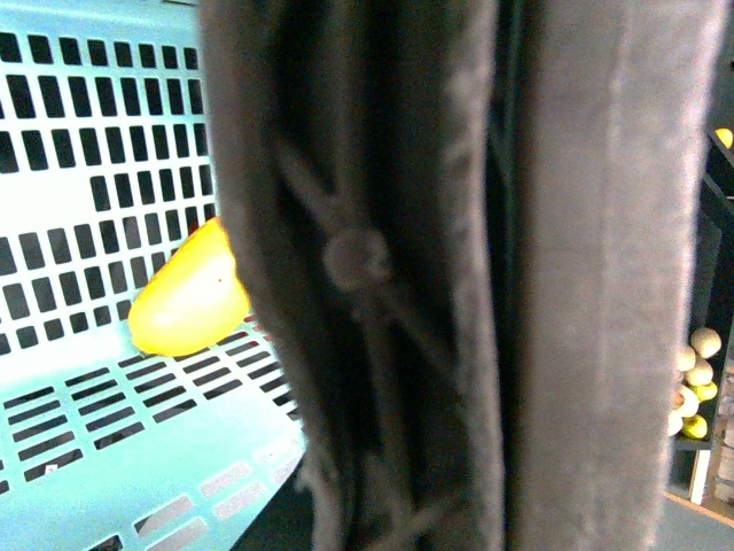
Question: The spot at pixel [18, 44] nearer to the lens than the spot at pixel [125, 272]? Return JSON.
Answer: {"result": true}

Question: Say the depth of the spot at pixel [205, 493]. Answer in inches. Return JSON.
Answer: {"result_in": 8.3}

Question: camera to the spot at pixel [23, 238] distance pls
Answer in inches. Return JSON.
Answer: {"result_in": 9.7}

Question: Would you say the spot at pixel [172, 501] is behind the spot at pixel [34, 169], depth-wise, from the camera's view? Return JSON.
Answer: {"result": false}

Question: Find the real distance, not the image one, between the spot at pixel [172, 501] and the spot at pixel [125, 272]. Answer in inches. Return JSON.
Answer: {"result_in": 5.7}

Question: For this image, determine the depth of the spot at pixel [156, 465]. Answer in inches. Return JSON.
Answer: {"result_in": 8.8}

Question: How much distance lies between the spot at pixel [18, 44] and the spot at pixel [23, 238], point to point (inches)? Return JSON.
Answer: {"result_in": 3.8}

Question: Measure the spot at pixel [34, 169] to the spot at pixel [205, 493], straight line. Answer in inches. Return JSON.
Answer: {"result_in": 7.4}

